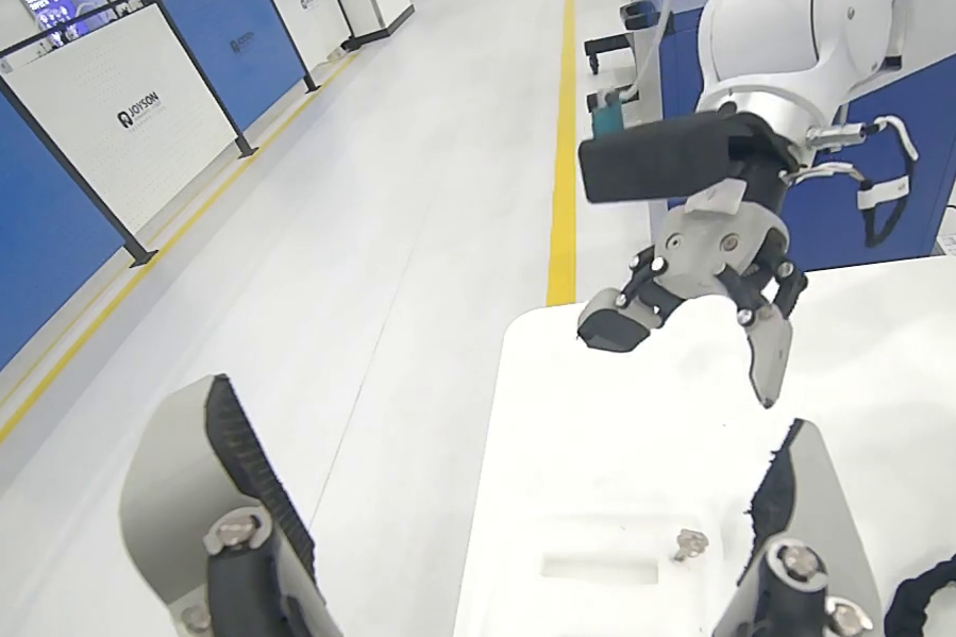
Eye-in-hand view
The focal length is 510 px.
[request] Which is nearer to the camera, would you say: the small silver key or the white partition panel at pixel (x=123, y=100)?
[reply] small silver key
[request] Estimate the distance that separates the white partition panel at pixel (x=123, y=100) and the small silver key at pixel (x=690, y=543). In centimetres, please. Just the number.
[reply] 400.2
